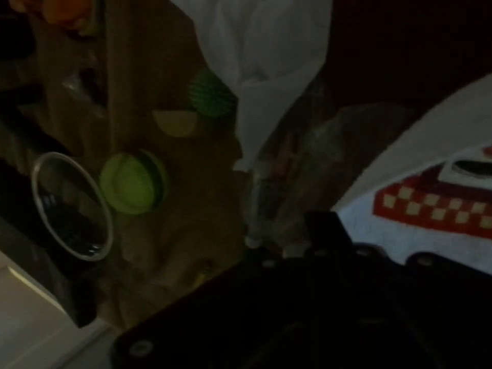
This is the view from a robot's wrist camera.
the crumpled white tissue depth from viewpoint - 25.1 cm
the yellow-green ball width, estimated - 6.1 cm
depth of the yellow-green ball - 34.1 cm
